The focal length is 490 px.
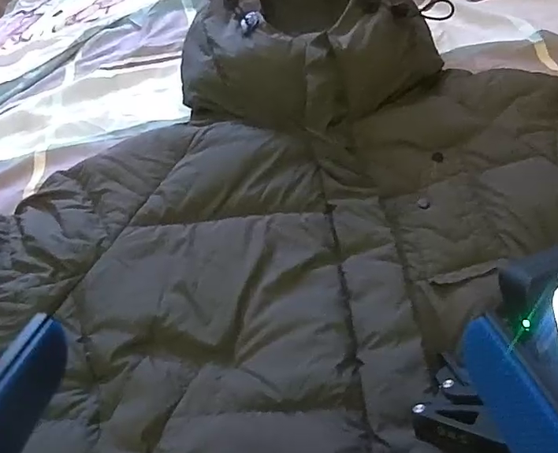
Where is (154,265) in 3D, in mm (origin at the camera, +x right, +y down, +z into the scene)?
(-104, 33, 397)

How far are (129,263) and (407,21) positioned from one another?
1.216ft

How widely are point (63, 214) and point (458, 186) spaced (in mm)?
370

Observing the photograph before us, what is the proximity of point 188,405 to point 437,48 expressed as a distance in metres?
0.494

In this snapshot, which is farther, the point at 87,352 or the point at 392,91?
the point at 392,91

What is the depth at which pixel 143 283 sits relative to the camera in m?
0.387

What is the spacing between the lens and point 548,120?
16.36 inches

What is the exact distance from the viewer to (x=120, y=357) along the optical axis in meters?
0.347

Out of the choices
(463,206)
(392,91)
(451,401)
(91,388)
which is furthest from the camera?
(392,91)

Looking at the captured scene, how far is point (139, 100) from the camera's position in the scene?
1.960ft

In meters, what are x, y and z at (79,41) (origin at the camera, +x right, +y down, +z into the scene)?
(-0.351, -0.321, 0.759)

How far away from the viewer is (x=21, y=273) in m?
0.400

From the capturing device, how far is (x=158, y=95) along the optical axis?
596 mm

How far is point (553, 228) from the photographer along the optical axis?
35.3 cm

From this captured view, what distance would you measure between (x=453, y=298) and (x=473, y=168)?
0.128 meters

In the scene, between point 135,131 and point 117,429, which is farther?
point 135,131

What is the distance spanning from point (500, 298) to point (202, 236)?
247 mm

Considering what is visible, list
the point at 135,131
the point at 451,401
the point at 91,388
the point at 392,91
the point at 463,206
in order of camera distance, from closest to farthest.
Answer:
the point at 451,401, the point at 91,388, the point at 463,206, the point at 392,91, the point at 135,131

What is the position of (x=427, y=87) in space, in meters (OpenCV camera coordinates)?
(0.156, -0.142, 0.474)

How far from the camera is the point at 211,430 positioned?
11.75 inches

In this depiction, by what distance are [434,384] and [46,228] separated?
367 millimetres

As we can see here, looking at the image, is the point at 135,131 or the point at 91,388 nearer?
the point at 91,388

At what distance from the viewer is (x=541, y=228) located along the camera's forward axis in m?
0.357
